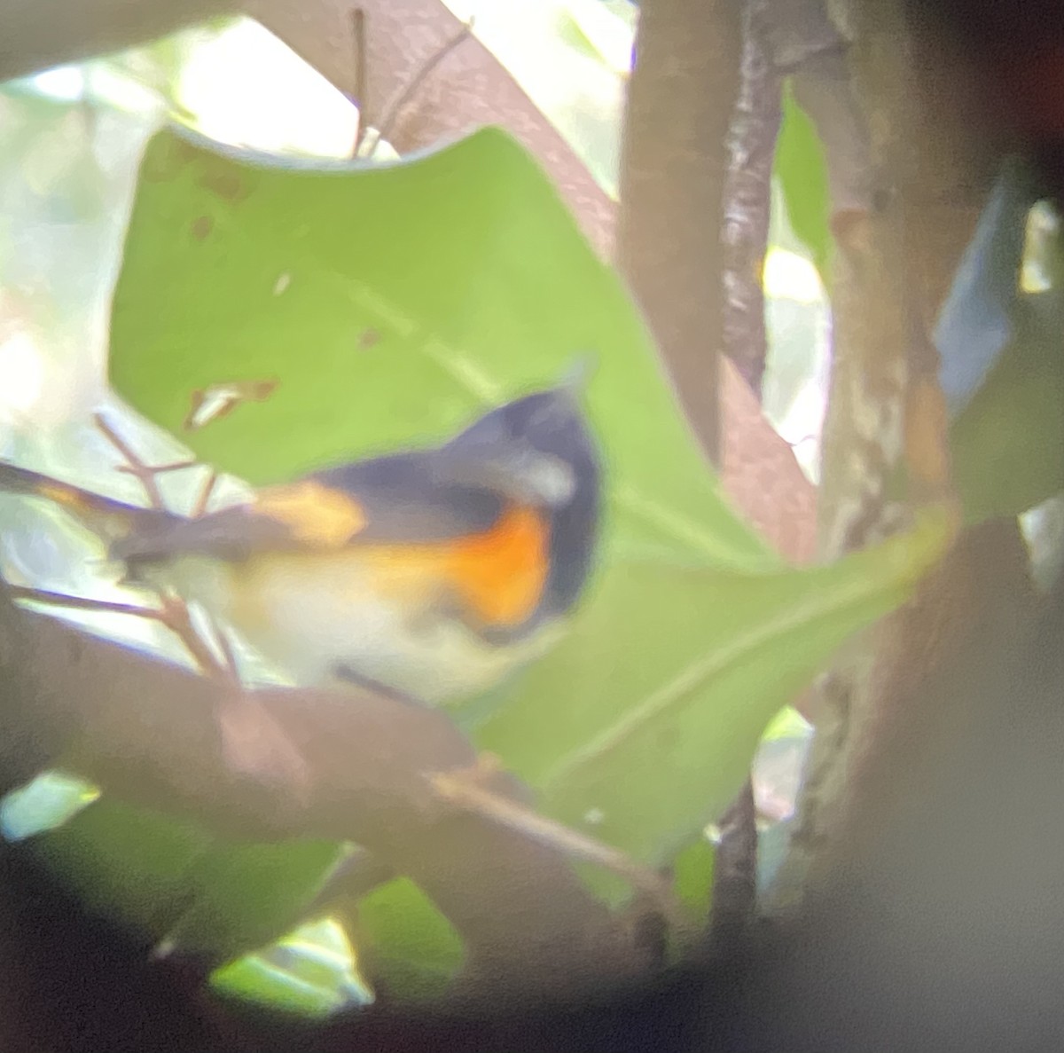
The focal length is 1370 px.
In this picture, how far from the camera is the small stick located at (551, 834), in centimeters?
approximately 22 cm
